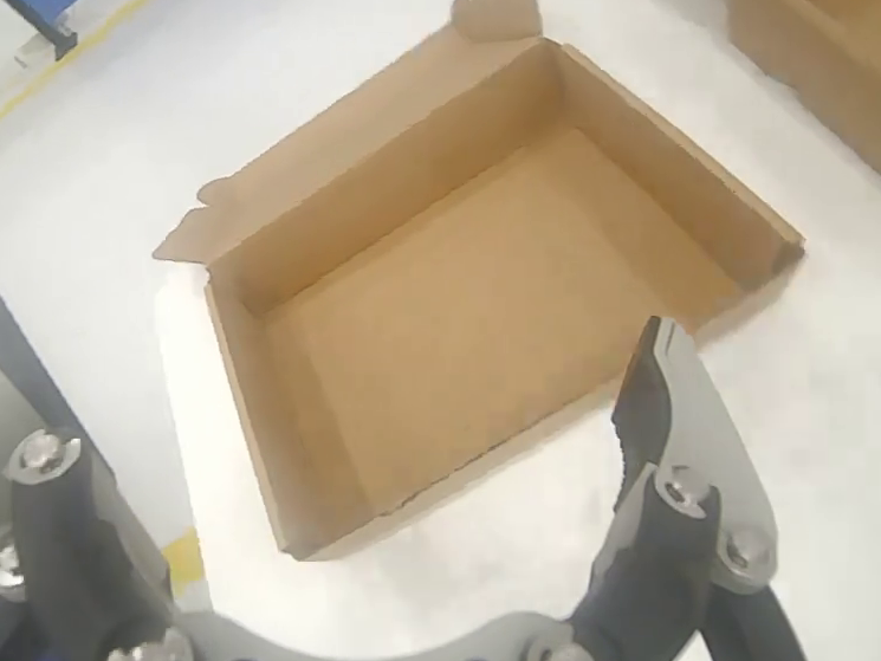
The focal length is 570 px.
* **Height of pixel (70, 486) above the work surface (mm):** 301
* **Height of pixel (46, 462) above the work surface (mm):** 302
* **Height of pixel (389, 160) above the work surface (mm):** 53
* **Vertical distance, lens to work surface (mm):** 358
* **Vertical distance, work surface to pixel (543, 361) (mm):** 0
